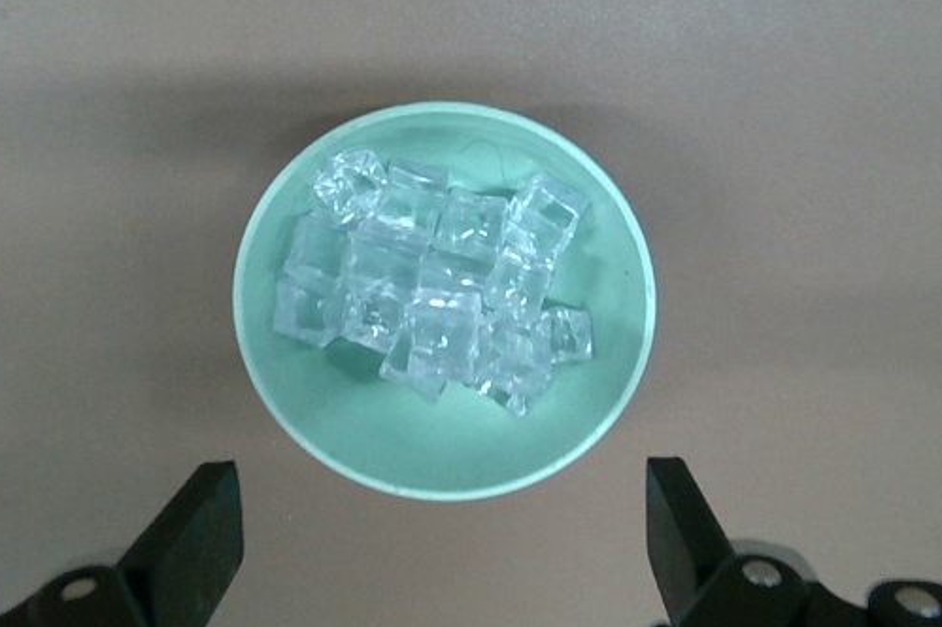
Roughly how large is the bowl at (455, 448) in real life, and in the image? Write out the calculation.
Real size ≈ 13.4 cm
Opposite edges: (233, 301), (656, 301)
Size in pixels = 656 - 233 = 423 px
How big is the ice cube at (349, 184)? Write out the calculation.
Real size ≈ 2.5 cm
Opposite edges: (327, 207), (378, 157)
Size in pixels = √((378 - 327)² + (207 - 157)²) = 71 px
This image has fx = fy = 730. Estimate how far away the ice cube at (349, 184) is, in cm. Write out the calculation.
Depth = focal length · real size / size in pixels = 730 · 2.5 / 71 = 25.7 cm
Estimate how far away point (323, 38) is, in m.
0.263
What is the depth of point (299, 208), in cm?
24.6
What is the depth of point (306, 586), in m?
0.318
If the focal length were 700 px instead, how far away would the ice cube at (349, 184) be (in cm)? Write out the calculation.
Depth = focal length · real size / size in pixels = 700 · 2.5 / 71 = 24.6 cm
